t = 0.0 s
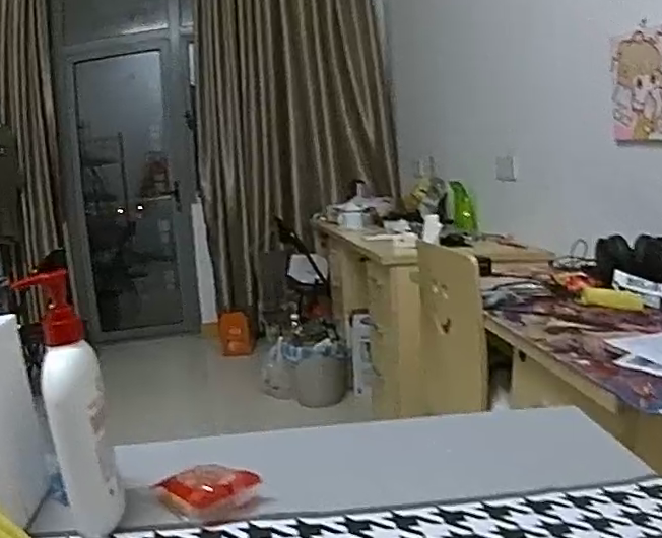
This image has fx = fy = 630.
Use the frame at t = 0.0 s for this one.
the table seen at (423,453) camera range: 54 cm
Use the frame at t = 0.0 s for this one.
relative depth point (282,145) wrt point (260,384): 86 cm
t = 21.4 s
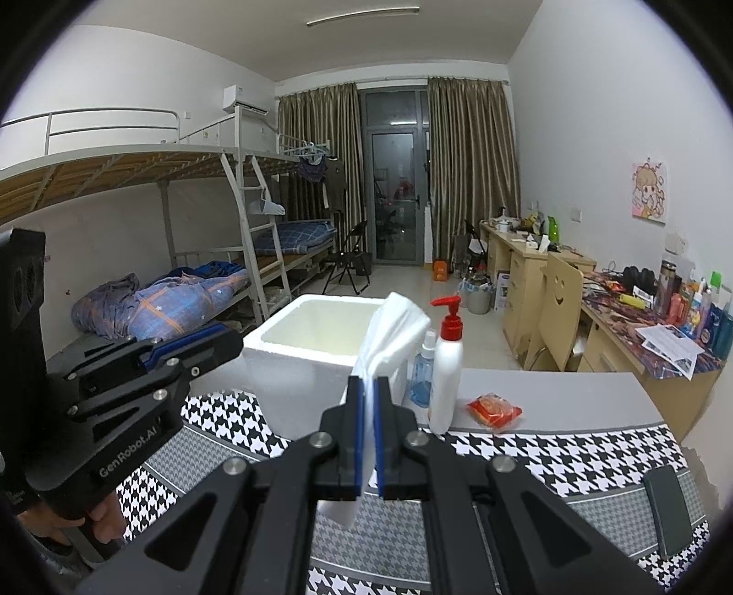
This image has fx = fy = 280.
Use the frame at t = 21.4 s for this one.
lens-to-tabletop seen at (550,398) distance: 40 cm
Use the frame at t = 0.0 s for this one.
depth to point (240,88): 377 cm
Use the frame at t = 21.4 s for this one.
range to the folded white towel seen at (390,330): 14 cm
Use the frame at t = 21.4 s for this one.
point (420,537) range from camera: 23 cm
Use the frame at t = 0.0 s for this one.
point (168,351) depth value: 369 cm
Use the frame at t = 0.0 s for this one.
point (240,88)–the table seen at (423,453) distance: 355 cm
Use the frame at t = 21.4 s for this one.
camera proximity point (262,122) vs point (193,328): point (193,328)
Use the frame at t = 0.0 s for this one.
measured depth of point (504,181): 236 cm
